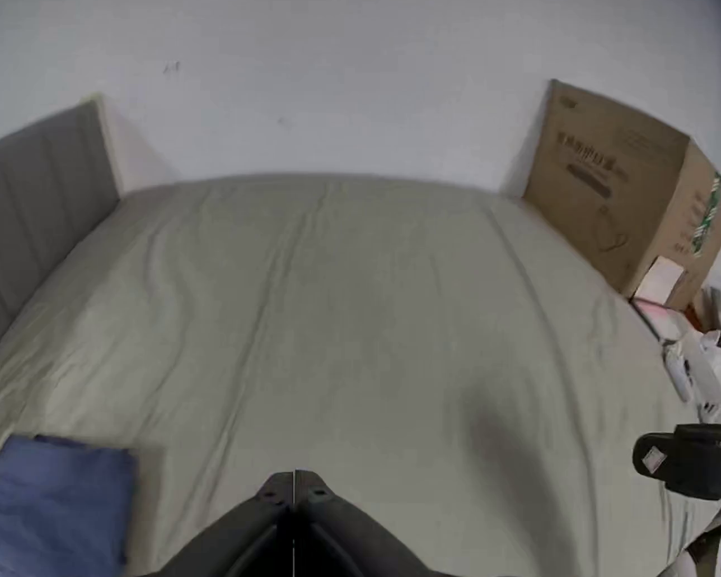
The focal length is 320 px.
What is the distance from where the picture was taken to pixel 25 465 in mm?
180

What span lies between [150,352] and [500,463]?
0.480 m

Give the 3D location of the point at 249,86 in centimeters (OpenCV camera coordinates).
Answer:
(-29.3, -62.5, 81.2)

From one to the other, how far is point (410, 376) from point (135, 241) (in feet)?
2.142

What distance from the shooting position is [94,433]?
0.256m

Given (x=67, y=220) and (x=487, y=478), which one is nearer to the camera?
(x=487, y=478)

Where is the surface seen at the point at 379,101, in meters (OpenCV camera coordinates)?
(0.084, -0.589, 0.913)

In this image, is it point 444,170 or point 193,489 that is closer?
point 193,489

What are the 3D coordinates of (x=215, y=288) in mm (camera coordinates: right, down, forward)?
(-238, -5, 492)

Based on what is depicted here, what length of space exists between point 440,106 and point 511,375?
88.2cm

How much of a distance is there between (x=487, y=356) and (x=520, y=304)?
180 mm

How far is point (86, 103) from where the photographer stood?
1.978ft

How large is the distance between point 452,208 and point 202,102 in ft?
2.630

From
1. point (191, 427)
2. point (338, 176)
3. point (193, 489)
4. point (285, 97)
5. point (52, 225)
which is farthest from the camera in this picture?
point (338, 176)

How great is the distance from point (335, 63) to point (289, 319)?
31.98 inches

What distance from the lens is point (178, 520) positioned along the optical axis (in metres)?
0.211

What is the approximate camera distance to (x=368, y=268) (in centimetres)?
58.6

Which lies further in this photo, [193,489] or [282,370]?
[282,370]

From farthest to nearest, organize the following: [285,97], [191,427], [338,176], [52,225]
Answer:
[338,176]
[285,97]
[52,225]
[191,427]

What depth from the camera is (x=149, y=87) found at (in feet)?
2.363

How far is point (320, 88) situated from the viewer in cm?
85.9

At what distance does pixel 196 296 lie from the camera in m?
0.471

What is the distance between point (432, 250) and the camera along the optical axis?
2.217 ft
